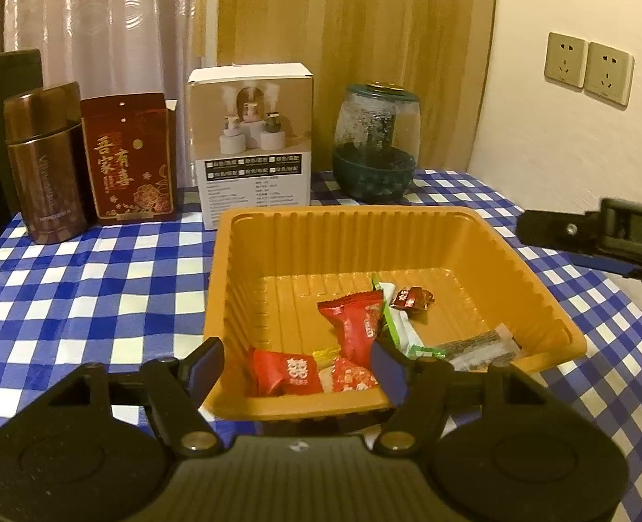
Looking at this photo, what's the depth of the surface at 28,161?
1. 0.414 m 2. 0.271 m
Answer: 2
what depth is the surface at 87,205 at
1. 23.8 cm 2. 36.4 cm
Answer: 2
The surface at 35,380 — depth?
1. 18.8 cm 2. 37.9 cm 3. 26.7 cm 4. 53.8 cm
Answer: 1
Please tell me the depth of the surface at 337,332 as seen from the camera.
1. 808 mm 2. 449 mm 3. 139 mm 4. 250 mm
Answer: 4
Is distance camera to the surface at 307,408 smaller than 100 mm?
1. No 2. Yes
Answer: 1
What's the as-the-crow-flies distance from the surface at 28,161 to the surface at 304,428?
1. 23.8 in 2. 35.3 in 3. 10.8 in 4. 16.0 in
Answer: 4
